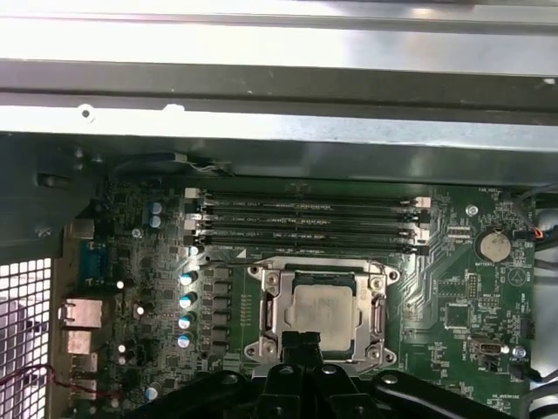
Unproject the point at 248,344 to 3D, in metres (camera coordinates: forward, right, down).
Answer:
(0.235, -0.019, 0.089)

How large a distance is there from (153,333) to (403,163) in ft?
0.636

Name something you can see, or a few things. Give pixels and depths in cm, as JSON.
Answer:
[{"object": "cpu cover", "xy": [276, 308], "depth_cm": 22.8}]

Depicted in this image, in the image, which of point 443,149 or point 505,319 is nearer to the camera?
point 443,149

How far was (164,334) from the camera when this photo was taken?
0.236 metres

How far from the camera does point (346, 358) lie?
22.7 centimetres

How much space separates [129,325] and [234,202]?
0.111 metres

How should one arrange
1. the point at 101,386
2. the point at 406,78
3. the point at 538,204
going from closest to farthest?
the point at 406,78, the point at 101,386, the point at 538,204

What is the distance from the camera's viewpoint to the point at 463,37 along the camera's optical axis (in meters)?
0.259

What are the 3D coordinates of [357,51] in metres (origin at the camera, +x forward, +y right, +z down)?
(0.262, 0.061, -0.123)

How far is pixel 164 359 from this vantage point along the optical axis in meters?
0.236

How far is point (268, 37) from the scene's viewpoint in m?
0.263

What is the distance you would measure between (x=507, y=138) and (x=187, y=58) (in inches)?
9.41

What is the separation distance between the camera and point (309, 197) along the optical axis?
234 millimetres

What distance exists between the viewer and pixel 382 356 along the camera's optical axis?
229 millimetres

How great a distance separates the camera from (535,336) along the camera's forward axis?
244mm

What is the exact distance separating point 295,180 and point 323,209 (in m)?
0.027

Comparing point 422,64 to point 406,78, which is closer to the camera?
point 406,78
